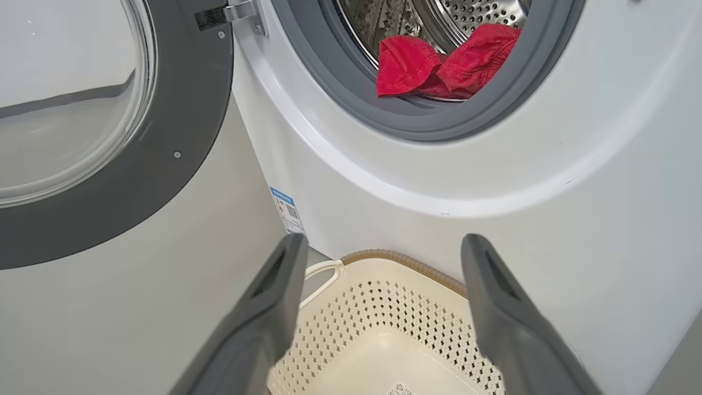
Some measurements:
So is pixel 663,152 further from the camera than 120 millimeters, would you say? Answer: Yep.
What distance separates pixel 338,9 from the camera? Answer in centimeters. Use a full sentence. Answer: In this image, the depth of pixel 338,9 is roughly 49.2 centimeters.
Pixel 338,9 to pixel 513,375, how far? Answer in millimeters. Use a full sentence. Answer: As the crow flies, pixel 338,9 to pixel 513,375 is 500 millimeters.
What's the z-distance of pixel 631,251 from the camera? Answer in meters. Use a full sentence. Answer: The range from the camera to pixel 631,251 is 0.276 meters.
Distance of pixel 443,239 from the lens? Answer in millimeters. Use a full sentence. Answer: Seen from the camera, pixel 443,239 lies at a depth of 425 millimeters.
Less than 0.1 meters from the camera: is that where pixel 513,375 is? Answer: Yep.
